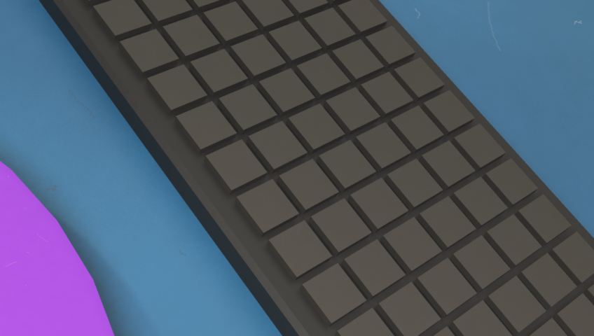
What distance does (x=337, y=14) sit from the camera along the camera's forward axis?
35.3cm

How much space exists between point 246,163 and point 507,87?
0.147 meters

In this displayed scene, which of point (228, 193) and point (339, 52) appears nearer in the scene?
point (228, 193)

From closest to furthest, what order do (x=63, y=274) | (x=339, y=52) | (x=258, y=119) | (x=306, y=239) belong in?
(x=63, y=274)
(x=306, y=239)
(x=258, y=119)
(x=339, y=52)

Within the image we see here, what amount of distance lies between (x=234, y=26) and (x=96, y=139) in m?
0.071

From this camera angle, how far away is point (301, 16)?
0.350m

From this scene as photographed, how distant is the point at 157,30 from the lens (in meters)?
0.319

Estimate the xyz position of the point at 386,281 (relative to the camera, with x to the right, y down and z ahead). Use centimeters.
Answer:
(3.0, 3.9, 28.7)

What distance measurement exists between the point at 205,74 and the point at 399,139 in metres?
0.078

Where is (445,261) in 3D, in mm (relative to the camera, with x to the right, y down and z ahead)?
(53, 33, 298)

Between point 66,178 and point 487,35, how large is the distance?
8.38 inches

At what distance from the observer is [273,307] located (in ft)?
0.911

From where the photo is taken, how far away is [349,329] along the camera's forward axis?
272 mm

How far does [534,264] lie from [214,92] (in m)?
0.134

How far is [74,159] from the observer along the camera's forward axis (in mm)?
298

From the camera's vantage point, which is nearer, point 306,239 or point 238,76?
point 306,239

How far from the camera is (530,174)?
338mm

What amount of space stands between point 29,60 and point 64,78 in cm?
1.5

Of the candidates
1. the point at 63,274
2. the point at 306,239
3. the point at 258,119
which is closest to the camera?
the point at 63,274

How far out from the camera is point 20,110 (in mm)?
302

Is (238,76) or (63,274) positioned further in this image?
(238,76)

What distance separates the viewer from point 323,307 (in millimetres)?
274

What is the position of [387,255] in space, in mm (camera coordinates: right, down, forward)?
(32, 31, 293)
